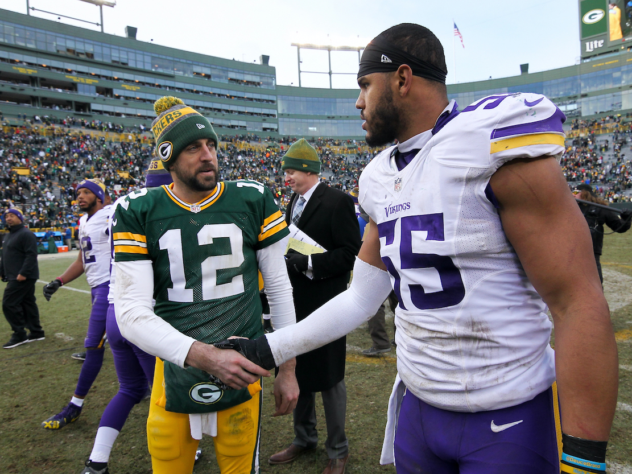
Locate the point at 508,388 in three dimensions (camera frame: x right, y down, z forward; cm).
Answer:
(58, 45, 120)

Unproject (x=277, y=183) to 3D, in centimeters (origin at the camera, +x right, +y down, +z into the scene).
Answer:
(-436, -617, 4692)

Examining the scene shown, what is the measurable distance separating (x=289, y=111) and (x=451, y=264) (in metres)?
69.5

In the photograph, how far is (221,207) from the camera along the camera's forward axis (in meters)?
2.12

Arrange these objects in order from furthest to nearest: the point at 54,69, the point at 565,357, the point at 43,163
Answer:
1. the point at 54,69
2. the point at 43,163
3. the point at 565,357

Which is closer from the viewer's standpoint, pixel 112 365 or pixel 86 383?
pixel 86 383

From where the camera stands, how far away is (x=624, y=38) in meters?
43.6

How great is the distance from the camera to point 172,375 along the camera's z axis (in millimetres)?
1961

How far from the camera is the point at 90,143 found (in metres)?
42.6

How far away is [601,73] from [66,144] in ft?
222

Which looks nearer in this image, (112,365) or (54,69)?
(112,365)

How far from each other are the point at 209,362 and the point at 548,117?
4.93ft

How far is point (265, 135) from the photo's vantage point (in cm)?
6443

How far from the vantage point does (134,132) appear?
1958 inches

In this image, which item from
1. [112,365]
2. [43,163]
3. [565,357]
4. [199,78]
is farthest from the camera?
[199,78]

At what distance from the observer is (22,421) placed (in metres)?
4.00

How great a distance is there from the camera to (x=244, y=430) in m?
2.04

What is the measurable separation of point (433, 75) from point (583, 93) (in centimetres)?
7079

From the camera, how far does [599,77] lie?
5596cm

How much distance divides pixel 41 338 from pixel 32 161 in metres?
36.8

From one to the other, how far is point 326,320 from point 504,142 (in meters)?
0.97

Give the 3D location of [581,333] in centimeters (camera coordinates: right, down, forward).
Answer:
(67, 24, 101)

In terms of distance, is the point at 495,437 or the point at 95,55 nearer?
the point at 495,437
